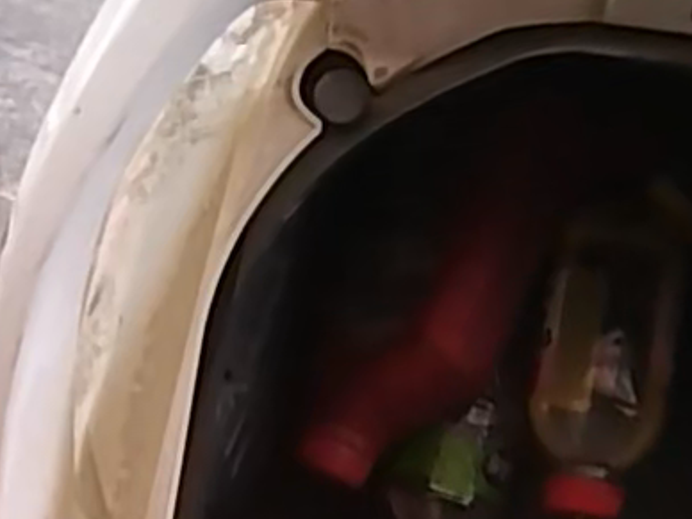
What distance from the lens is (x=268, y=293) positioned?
48.4 centimetres

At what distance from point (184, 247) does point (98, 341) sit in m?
0.07

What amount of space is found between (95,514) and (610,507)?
25.3 cm

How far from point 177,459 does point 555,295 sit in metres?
0.24

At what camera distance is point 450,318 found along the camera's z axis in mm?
527

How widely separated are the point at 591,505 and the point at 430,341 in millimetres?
121

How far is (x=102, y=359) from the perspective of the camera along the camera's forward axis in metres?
0.49

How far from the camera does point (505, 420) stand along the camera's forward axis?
0.57m

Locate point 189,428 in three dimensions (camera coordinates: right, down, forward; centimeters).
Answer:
(-6.2, 6.8, 43.8)

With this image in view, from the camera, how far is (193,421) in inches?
17.27

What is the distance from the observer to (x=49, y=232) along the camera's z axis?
1.337ft

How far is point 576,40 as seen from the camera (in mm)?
395

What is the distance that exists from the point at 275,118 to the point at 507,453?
24.1 centimetres

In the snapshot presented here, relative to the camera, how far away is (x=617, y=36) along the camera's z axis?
0.39 metres

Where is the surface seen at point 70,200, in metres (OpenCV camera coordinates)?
(-0.099, -0.021, 0.404)

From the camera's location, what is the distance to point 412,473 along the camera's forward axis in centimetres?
57.3

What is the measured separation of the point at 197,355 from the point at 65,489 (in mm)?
102

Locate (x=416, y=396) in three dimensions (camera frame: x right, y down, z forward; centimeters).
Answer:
(3.5, 6.8, 52.9)
